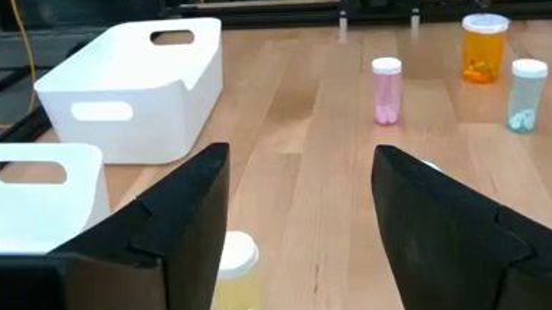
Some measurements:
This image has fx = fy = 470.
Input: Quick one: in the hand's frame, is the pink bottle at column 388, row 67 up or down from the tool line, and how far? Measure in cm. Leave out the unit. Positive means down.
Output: 7.8
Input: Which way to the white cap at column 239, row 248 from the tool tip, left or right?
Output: left
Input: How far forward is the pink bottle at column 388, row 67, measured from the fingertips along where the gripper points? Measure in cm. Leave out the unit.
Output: 32.6
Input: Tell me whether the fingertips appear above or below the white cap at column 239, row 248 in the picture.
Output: above
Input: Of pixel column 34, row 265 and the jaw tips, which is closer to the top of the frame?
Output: the jaw tips
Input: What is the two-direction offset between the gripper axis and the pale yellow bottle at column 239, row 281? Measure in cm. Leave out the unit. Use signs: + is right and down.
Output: -2.2, 12.2
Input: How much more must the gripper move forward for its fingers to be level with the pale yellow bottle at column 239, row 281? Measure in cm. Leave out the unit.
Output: 9.6
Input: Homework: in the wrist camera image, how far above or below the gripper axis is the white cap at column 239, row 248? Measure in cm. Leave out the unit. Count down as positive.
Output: 10.9
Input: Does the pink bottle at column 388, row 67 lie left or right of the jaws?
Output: right
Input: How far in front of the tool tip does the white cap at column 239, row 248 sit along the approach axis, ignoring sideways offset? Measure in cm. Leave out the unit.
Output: 10.6
